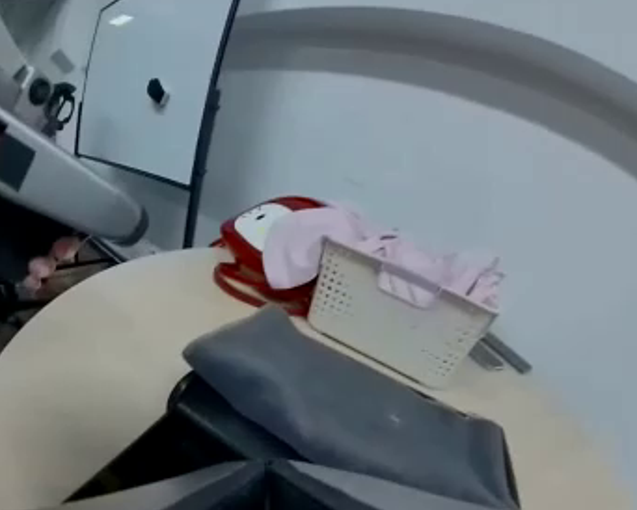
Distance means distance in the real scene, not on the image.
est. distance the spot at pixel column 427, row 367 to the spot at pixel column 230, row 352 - 12 inches
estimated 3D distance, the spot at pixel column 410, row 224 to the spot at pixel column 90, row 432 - 35 inches
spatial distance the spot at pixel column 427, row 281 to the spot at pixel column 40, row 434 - 16 inches
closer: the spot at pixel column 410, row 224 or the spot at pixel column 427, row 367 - the spot at pixel column 427, row 367
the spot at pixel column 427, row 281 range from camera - 13 inches
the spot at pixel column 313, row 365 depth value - 8 inches
